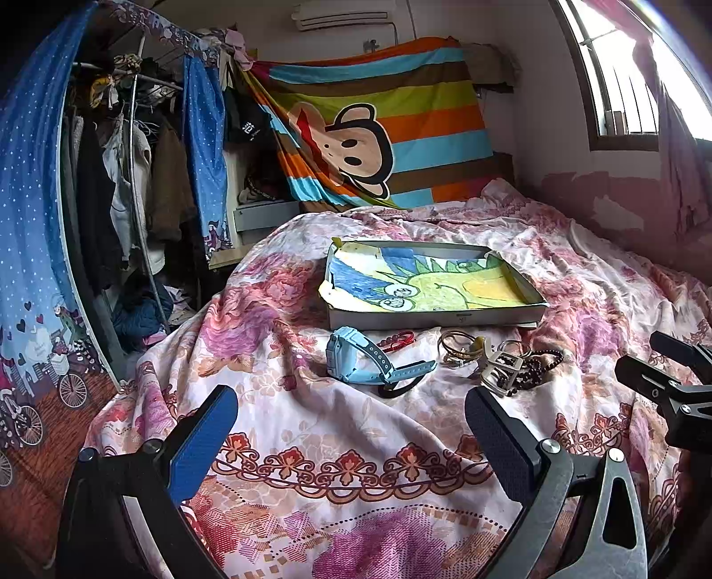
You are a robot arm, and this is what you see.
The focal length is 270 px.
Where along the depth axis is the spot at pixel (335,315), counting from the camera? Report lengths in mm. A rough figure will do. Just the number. 343
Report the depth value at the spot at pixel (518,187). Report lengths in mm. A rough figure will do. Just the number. 1632
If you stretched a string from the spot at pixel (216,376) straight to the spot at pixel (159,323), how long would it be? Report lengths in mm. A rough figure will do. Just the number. 859
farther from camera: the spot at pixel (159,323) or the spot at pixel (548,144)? spot at pixel (548,144)
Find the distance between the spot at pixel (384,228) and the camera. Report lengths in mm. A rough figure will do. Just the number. 684
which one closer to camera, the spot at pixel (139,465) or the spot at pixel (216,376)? spot at pixel (139,465)
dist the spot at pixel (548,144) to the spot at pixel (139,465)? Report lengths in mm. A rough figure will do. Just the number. 2039
